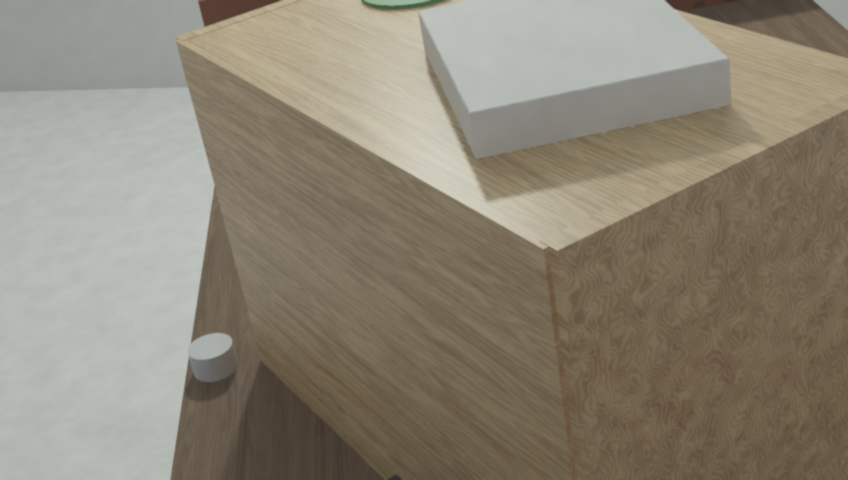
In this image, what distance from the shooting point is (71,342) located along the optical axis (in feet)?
8.738

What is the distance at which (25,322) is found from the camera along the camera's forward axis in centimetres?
277.0

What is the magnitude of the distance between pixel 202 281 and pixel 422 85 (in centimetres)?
56.5

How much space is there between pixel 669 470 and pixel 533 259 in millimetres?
188

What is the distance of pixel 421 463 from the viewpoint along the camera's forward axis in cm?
93.2

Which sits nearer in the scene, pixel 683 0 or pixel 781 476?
pixel 781 476

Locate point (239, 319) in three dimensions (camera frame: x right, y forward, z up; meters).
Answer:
(-0.190, 1.276, -0.082)

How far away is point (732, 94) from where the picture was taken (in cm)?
77.7

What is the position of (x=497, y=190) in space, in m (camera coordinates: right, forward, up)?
(0.042, 0.714, 0.029)

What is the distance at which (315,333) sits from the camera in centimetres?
102.7

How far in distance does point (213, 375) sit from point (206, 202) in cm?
202.3

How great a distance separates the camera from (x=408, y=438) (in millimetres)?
934

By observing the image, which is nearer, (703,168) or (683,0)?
(703,168)

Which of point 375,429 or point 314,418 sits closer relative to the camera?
point 375,429

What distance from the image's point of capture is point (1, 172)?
11.616 feet

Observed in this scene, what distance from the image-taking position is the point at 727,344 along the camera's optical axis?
748 millimetres

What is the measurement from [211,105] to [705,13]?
3.320ft
